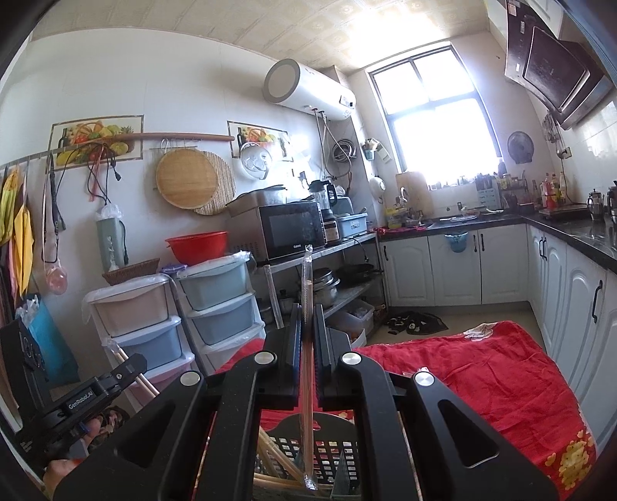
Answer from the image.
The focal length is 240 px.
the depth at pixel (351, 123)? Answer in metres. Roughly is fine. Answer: 2.11
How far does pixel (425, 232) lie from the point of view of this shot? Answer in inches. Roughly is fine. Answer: 65
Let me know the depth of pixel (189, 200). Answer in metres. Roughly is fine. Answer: 1.13
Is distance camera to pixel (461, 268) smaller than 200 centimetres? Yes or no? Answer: yes
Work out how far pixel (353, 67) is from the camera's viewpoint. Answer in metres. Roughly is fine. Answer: 2.11
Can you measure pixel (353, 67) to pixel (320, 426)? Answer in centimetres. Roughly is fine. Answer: 309
